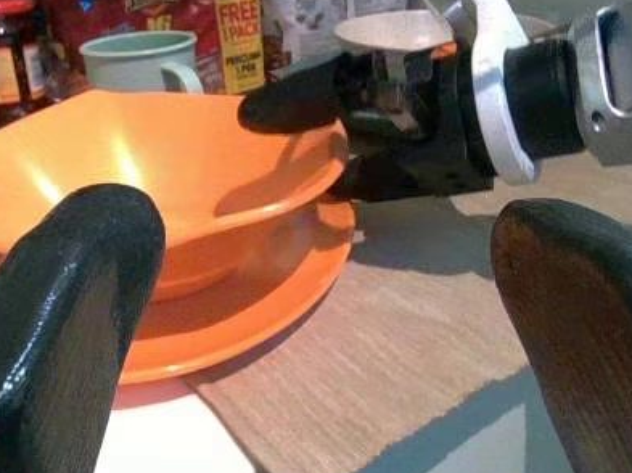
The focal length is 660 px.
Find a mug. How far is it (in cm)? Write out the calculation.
Location: (143, 61)
Edge pixels: (84, 61), (195, 61)
Size in the image = 195 - 84 = 111 px
Real size: about 7.5 cm
Depth = focal length * real size / size in the image = 660 * 7.5 / 111 = 44.6 cm
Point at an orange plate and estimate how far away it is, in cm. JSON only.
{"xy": [187, 335], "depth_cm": 24.9}
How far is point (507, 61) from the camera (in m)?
0.255
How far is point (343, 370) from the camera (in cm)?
23.9
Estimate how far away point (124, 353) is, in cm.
9.1
